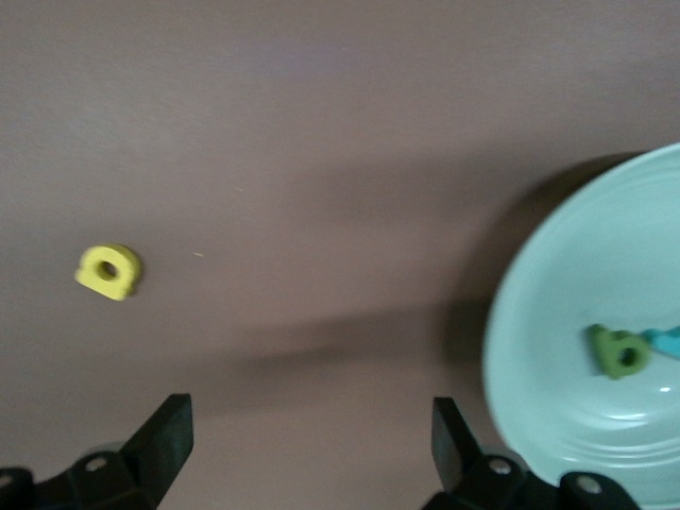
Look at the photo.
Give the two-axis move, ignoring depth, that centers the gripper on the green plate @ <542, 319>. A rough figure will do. 116 millimeters right; 21 millimeters up.
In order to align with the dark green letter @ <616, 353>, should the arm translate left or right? Right.
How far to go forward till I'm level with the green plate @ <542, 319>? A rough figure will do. 53 millimeters.
